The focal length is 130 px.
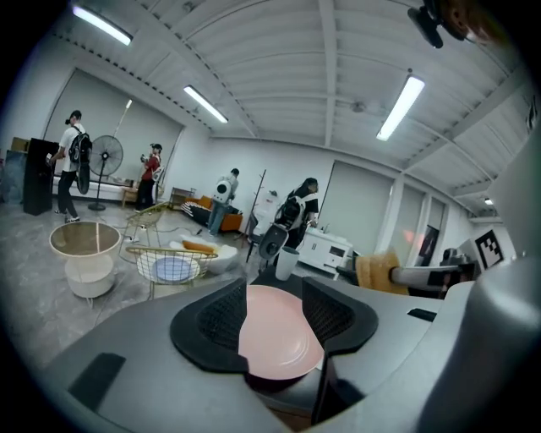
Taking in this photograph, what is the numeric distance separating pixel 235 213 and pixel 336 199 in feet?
8.216

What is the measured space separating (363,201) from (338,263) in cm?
157.8

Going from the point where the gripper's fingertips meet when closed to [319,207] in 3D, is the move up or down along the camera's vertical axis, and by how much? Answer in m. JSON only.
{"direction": "up", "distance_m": 0.244}

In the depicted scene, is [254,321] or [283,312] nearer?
[254,321]

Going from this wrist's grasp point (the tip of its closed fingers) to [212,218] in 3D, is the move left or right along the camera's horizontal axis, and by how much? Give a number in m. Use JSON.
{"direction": "left", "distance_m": 1.342}

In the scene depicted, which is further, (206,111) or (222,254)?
(206,111)

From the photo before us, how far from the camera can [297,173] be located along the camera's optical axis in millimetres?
3009

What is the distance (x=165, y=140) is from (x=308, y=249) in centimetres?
452.1

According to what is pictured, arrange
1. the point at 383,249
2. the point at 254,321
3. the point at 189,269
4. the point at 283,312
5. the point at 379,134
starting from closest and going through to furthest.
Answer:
the point at 254,321 < the point at 283,312 < the point at 189,269 < the point at 379,134 < the point at 383,249

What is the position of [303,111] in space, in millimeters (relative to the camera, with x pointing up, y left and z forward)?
(1953, -551, 1973)

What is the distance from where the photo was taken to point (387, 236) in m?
2.336

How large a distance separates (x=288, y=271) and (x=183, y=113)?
179.93 inches

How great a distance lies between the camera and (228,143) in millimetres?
3561

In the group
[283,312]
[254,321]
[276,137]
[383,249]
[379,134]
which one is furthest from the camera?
[276,137]

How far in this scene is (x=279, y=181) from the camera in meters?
3.103

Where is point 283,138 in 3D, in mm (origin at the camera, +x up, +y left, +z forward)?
(1960, -235, 2951)

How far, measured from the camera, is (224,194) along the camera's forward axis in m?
2.347

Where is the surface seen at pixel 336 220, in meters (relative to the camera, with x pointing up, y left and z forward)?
(-0.107, -1.437, 2.821)

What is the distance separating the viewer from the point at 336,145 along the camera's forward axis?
257.6cm

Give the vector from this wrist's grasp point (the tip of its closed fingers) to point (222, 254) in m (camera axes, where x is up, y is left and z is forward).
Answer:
(-0.400, 0.615, 1.308)

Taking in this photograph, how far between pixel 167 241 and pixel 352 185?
382.8 cm

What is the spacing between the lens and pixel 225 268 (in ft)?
4.700

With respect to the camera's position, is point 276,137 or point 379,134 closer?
point 379,134

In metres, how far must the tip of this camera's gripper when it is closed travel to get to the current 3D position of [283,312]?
0.266

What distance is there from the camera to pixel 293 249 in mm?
516

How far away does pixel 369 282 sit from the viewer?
151 millimetres

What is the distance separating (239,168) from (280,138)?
136.7 centimetres
